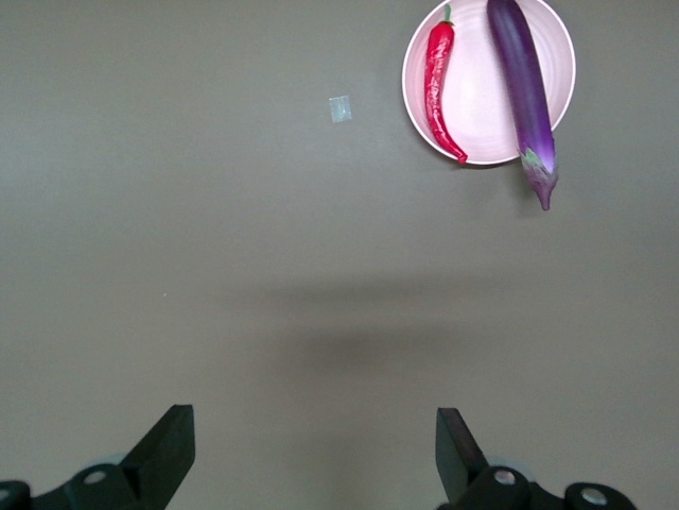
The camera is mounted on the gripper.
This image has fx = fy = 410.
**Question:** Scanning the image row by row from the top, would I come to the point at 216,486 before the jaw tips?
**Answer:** No.

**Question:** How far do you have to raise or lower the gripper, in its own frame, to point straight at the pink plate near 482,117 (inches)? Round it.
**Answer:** The gripper should go 8in up.

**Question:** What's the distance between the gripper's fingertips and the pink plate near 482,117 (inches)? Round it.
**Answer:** It measures 18in.

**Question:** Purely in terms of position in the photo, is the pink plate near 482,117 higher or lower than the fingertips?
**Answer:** The pink plate near 482,117 is higher in the photo.

